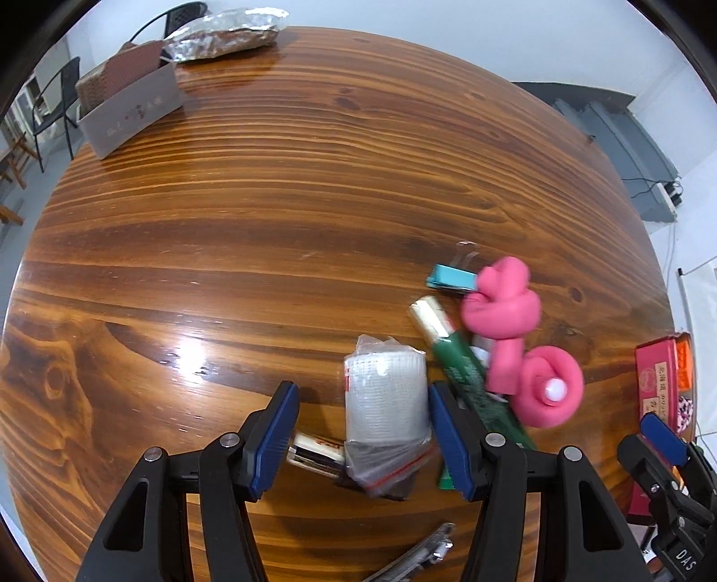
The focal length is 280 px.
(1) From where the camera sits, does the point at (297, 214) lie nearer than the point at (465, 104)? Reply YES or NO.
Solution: YES
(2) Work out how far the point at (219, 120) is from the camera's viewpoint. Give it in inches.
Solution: 6.9
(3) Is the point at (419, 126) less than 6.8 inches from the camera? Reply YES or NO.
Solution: NO
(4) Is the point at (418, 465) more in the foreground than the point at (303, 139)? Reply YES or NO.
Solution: YES
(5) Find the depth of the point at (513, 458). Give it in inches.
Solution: 2.6
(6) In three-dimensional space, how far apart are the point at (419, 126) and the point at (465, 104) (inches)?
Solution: 4.9
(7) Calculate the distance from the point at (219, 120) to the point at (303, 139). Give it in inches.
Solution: 3.5
